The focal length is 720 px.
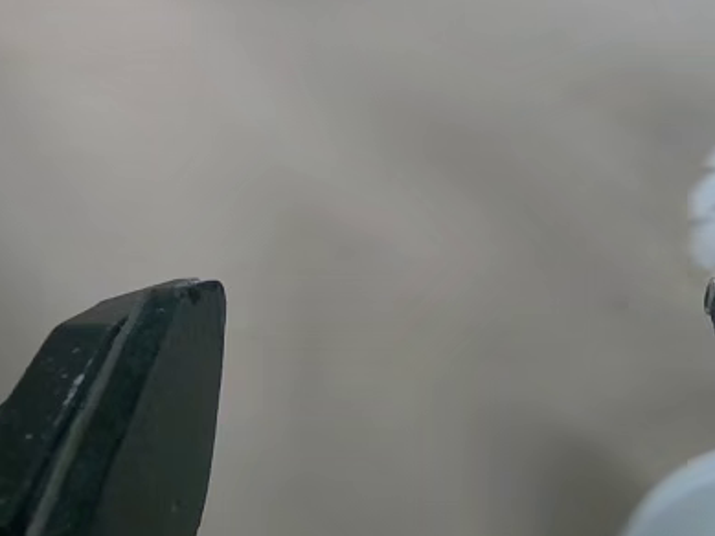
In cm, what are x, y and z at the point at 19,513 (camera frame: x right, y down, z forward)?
(-2.5, 1.8, 5.6)

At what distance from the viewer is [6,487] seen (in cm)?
5.8

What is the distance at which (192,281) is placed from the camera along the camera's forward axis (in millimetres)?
91

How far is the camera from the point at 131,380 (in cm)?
6.8

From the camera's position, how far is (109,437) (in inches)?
2.49

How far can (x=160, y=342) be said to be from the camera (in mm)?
73

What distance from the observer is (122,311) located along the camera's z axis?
77mm

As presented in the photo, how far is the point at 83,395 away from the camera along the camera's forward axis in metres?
0.065

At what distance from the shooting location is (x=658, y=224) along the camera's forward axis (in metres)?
0.152

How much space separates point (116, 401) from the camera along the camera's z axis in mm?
66
